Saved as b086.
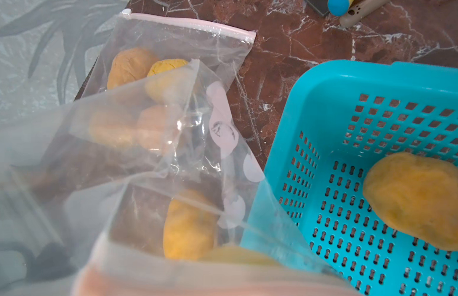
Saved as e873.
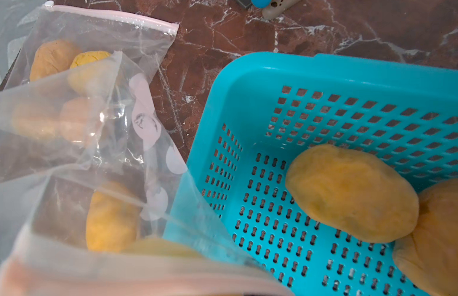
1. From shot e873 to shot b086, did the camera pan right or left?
left
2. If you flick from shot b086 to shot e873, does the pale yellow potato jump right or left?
left
